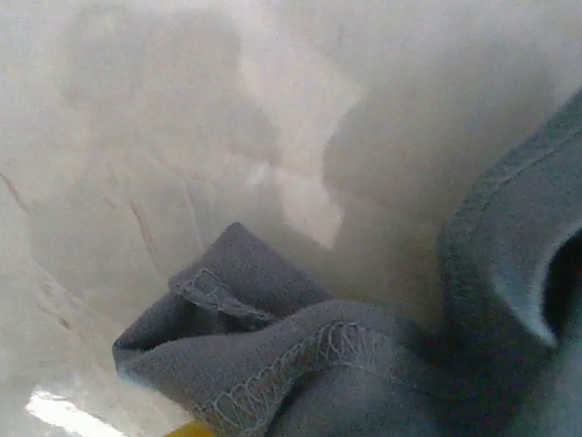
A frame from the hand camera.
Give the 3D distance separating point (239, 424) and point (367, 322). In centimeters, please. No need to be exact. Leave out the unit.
3
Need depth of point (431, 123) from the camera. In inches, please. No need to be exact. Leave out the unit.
4
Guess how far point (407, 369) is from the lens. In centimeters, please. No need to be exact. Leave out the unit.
9
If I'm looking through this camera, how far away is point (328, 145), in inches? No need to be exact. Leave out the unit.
4
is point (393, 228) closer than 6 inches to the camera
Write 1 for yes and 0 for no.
1
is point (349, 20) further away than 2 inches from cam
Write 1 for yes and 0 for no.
1
